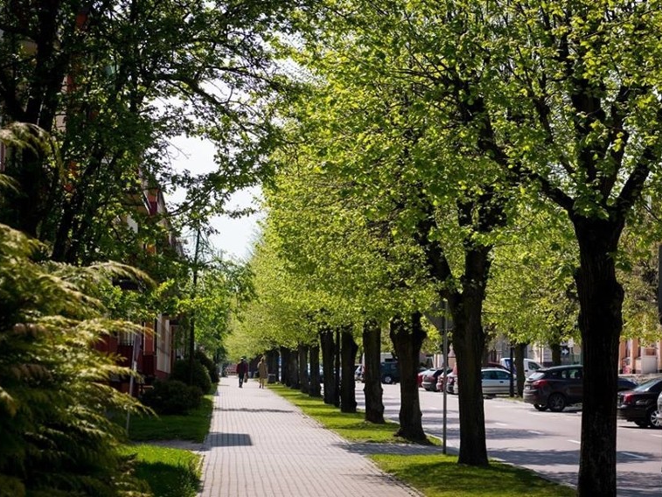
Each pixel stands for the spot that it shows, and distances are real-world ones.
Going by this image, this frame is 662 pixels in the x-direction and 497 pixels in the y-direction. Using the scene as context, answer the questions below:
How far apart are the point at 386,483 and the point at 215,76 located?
6565mm

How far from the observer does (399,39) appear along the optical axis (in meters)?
13.9

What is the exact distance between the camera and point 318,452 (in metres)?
22.6

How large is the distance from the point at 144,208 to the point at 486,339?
51.5 m

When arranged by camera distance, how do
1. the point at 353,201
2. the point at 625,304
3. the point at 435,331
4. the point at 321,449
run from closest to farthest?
1. the point at 353,201
2. the point at 321,449
3. the point at 435,331
4. the point at 625,304

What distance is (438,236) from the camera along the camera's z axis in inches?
560

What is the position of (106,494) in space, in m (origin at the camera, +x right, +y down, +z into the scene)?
(-1.12, 1.23, 6.11)

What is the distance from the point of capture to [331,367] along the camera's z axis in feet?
162

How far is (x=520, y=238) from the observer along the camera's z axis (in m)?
15.6

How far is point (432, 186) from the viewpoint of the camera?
13078 mm

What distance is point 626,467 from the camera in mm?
20998

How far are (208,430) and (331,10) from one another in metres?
17.2

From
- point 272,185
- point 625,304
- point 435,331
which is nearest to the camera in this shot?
point 272,185

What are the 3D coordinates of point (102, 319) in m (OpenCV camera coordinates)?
(-1.15, 0.36, 6.15)

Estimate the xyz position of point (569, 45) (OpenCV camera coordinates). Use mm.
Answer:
(2480, -2112, 12671)

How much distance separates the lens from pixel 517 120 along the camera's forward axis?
44.6 feet

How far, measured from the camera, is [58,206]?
43.6 ft

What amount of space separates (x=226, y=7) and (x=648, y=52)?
4.41m

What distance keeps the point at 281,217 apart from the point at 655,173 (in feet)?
36.9

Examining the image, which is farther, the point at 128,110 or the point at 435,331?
the point at 435,331

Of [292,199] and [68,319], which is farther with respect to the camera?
[292,199]

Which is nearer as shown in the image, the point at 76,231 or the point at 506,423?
the point at 76,231

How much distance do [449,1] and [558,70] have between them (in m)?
2.25
